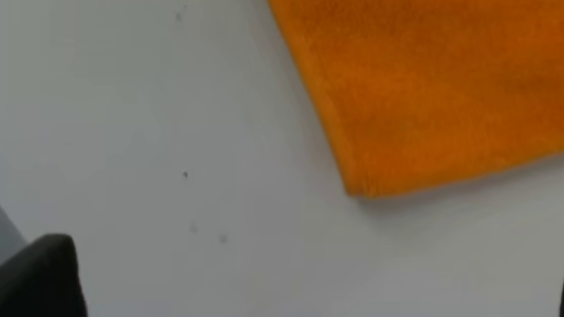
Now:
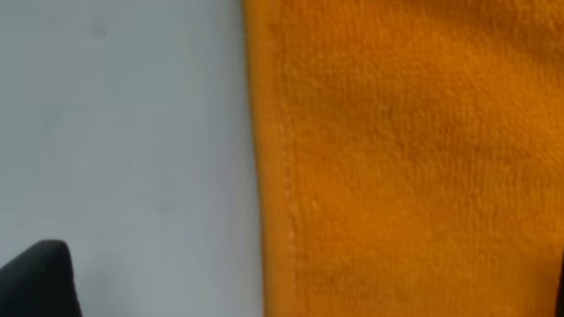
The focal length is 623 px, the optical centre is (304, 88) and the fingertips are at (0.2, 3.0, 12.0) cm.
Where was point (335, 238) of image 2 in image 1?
[361, 97]
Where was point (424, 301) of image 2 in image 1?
[435, 125]
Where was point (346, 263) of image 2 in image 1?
[372, 112]
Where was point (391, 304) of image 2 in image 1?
[413, 132]
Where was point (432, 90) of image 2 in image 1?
out of view
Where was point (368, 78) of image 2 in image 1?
out of view
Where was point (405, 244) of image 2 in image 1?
[409, 91]
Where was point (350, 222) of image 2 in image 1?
[367, 85]
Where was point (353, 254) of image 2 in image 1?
[375, 105]
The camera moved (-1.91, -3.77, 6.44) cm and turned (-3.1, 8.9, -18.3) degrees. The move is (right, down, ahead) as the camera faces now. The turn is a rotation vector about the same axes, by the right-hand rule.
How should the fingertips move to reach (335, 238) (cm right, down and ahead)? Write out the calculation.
In image 1: (361, 97)
Lens distortion: small
Corrected for the turn = (361, 97) rotated by (3.1, -8.9, 18.3) degrees = (265, 66)
Disparity in y = 66 − 238 = -172 px
Pixels from centre = 66 − 88 = -22 px
Depth = (focal length × move down − pixels from centre × move ahead) ÷ disparity = (623 × (-3.77) − (-22) × 6.44) ÷ (-172) = (-2348.71 − (-141.68)) ÷ (-172) = -2207.03 ÷ (-172) = 12.8 cm
Right of the camera = (x − centre x) × depth ÷ focal length = (335 − 304) × 12.8 ÷ 623 = 0.6 cm
Down from the camera = (y − centre y) × depth ÷ focal length = (238 − 88) × 12.8 ÷ 623 = 3.1 cm
From the fingertips = (right, down, depth) − fingertips = (0.6, 3.1, 12.8) − (0.2, 3.0, 12.0) = (0.4, 0.1, 0.8) cm
Between the fingers? maybe
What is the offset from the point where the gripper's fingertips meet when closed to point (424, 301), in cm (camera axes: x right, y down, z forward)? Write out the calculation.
In image 1: (435, 125)
Lens distortion: small
Corrected for the turn = (435, 125) rotated by (3.1, -8.9, 18.3) degrees = (325, 115)
Disparity in y = 115 − 301 = -186 px
Pixels from centre = 115 − 88 = 27 px
Depth = (focal length × move down − pixels from centre × move ahead) ÷ disparity = (623 × (-3.77) − 27 × 6.44) ÷ (-186) = (-2348.71 − 173.88) ÷ (-186) = -2522.59 ÷ (-186) = 13.6 cm
Right of the camera = (x − centre x) × depth ÷ focal length = (424 − 304) × 13.6 ÷ 623 = 2.6 cm
Down from the camera = (y − centre y) × depth ÷ focal length = (301 − 88) × 13.6 ÷ 623 = 4.6 cm
From the fingertips = (right, down, depth) − fingertips = (2.6, 4.6, 13.6) − (0.2, 3.0, 12.0) = (2.4, 1.6, 1.6) cm
Between the fingers? no
